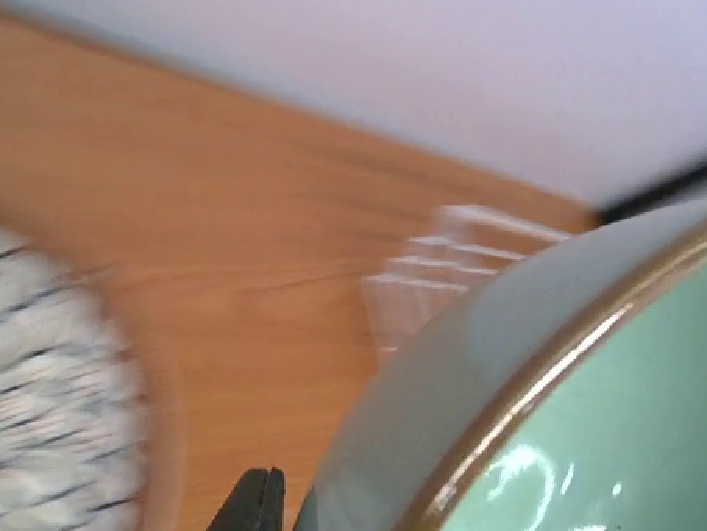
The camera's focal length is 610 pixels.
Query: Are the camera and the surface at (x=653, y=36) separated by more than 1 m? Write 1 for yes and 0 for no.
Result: 0
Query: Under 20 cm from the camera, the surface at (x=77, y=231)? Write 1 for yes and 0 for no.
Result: 0
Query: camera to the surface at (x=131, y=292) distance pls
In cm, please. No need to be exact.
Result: 37 cm
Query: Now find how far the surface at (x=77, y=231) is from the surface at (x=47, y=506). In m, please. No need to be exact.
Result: 0.18 m
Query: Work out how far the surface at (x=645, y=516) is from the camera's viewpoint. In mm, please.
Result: 126 mm
